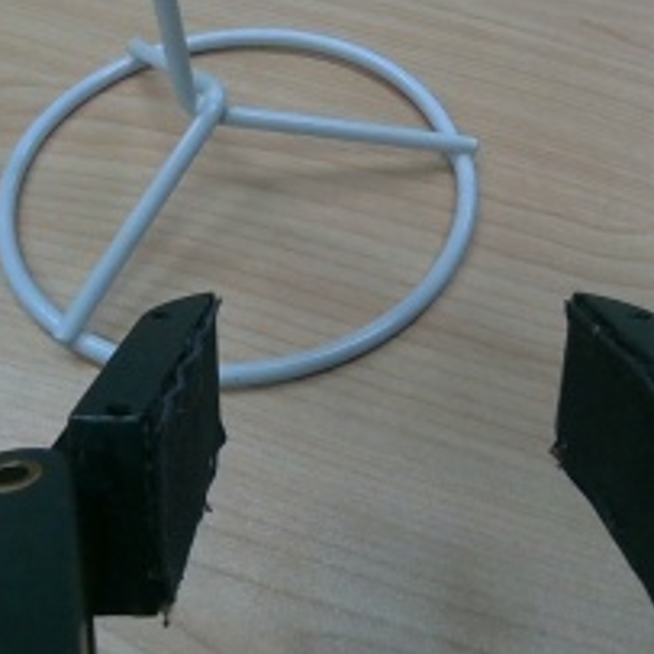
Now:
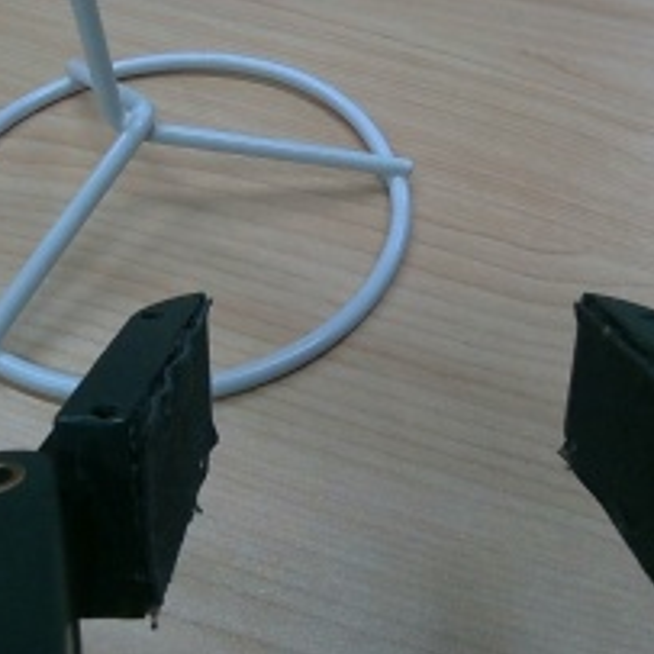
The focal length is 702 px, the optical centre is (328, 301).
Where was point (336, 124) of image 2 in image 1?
[399, 101]
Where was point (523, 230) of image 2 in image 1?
[589, 208]
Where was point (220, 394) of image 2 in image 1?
[299, 376]
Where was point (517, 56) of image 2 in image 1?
[577, 26]
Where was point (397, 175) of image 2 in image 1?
[462, 154]
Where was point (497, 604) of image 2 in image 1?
[576, 577]
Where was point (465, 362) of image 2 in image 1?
[536, 342]
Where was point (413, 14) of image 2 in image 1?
out of view
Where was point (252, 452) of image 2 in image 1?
[331, 430]
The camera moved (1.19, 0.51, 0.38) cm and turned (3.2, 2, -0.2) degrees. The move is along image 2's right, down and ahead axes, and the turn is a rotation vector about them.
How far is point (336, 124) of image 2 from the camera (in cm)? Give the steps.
Same point in image 1: (399, 101)
Lens distortion: small
Without the rotation = (399, 101) rotated by (-3.2, -2, 0.2) degrees = (374, 143)
Disparity in x = 374 − 336 = 38 px
Pixels from centre = 374 − 328 = 46 px
Depth = (focal length × move right − pixels from centre × move ahead) / disparity = (702 × 1.19 − 46 × 0.38) / 38 = (835.38 − 17.48) / 38 = 817.9 / 38 = 21.5 cm
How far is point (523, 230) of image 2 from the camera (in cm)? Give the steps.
Same point in image 1: (589, 208)
Lens distortion: small
Without the rotation = (589, 208) rotated by (-3.2, -2, 0.2) degrees = (560, 249)
Disparity in x = 560 − 523 = 37 px
Pixels from centre = 560 − 328 = 232 px
Depth = (focal length × move right − pixels from centre × move ahead) / disparity = (702 × 1.19 − 232 × 0.38) / 37 = (835.38 − 88.16) / 37 = 747.22 / 37 = 20.2 cm
